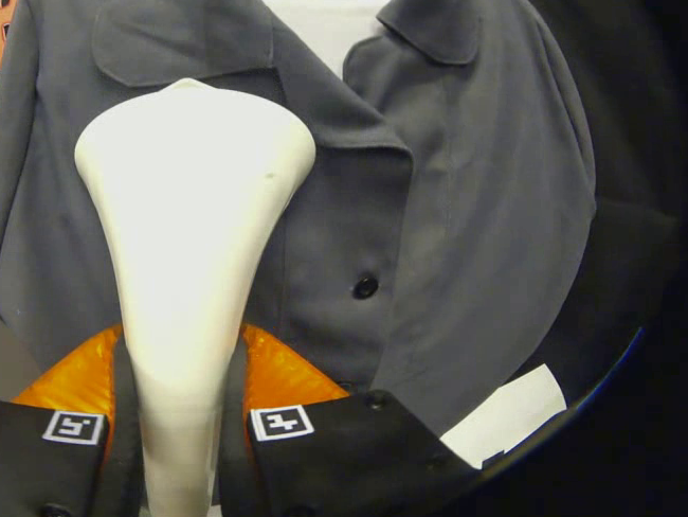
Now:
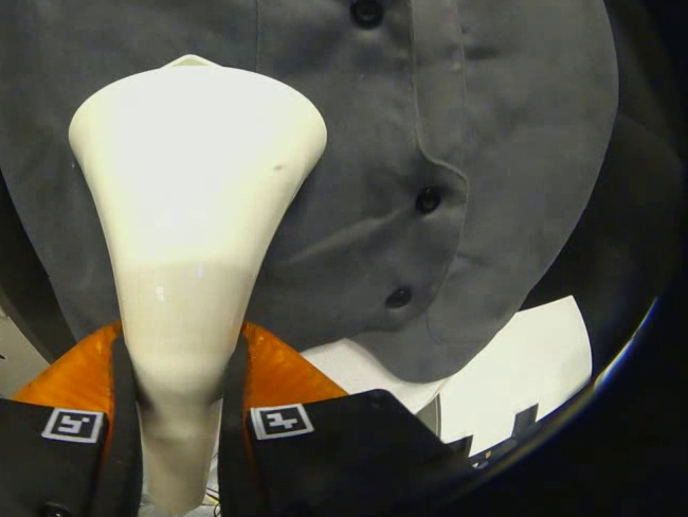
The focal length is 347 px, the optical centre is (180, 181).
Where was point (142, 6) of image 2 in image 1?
hidden
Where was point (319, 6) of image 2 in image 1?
hidden
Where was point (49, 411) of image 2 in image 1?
on the gripper
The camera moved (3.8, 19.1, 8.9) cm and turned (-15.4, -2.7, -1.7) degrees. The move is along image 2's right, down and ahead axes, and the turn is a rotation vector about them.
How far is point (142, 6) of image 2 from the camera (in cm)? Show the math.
In image 1: hidden, so can't triangulate
Depth by eye ≈ 13.5 cm
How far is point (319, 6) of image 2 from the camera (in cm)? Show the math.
In image 1: hidden, so can't triangulate
Depth by eye ≈ 12.4 cm
